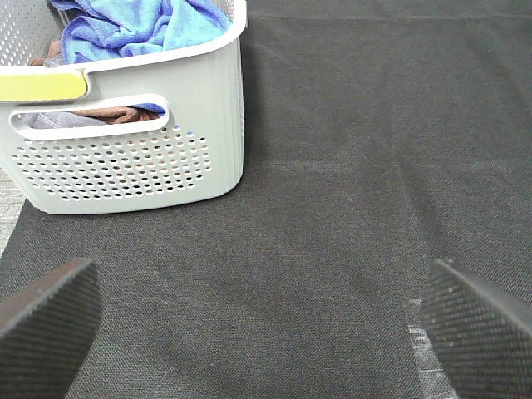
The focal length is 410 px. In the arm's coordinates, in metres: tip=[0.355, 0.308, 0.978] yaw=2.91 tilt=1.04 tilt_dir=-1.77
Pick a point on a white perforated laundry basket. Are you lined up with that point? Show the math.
White perforated laundry basket: at (142, 159)
Where the gripper would land if lowered vertically: below the image
Offset right in the image ≈ -0.115 m
Offset up in the image ≈ 0.198 m
Image right, in the arm's axes = (cos(yaw), sin(yaw)) = (cos(2.91), sin(2.91)) = (-0.973, 0.230)
Image up, in the arm's axes = (-sin(yaw), cos(yaw)) = (-0.230, -0.973)
Move = offset right · image right + offset up · image up = -0.115 · (-0.973, 0.230) + 0.198 · (-0.230, -0.973) = (0.066, -0.219) m
New position = tip + move = (0.355, 0.308) + (0.066, -0.219) = (0.421, 0.089) m
Length of the move = √(0.066² + (-0.219)²) = 0.229 m
Lined up (within 0.02 m)? 0.229 ≥ 0.02, so no
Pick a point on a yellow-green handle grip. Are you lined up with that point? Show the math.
Yellow-green handle grip: at (41, 86)
Where the gripper would land if lowered vertically: below the image
Offset right in the image ≈ -0.157 m
Offset up in the image ≈ 0.182 m
Image right, in the arm's axes = (cos(yaw), sin(yaw)) = (cos(2.91), sin(2.91)) = (-0.973, 0.230)
Image up, in the arm's axes = (-sin(yaw), cos(yaw)) = (-0.230, -0.973)
Move = offset right · image right + offset up · image up = -0.157 · (-0.973, 0.230) + 0.182 · (-0.230, -0.973) = (0.111, -0.213) m
New position = tip + move = (0.355, 0.308) + (0.111, -0.213) = (0.466, 0.095) m
Length of the move = √(0.111² + (-0.213)²) = 0.240 m
Lined up (within 0.02 m)? 0.240 ≥ 0.02, so no
